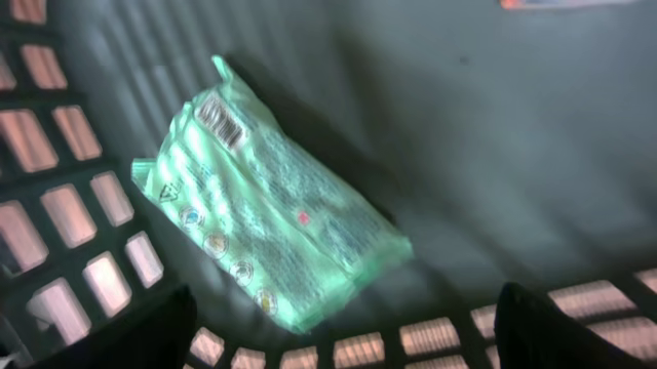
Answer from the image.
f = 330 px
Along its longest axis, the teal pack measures 0.13 m.
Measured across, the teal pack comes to 0.07 m.
